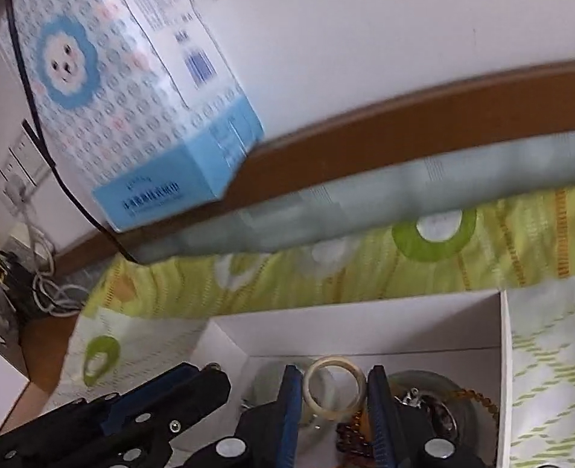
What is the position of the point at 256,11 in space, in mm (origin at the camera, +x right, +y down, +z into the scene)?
(-28, -168, 243)

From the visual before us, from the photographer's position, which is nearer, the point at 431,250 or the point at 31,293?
the point at 431,250

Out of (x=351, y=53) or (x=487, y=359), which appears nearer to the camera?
(x=487, y=359)

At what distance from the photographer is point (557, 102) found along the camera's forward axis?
17.0 centimetres

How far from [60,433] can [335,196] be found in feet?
0.85

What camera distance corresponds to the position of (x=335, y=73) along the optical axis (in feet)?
0.83

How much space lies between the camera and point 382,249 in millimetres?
271

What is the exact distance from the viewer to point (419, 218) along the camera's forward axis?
10.41 inches

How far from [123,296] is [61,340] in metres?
0.31

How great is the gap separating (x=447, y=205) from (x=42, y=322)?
935mm

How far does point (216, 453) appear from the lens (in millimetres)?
73

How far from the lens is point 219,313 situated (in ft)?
1.09

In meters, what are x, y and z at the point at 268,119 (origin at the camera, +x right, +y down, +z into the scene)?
(-0.017, -0.095, 0.298)

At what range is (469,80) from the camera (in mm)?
211

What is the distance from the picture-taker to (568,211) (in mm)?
191

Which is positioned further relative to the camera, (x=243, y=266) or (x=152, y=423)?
(x=243, y=266)

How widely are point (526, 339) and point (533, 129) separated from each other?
0.416ft

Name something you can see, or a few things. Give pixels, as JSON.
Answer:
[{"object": "pale bangle", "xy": [334, 384]}]
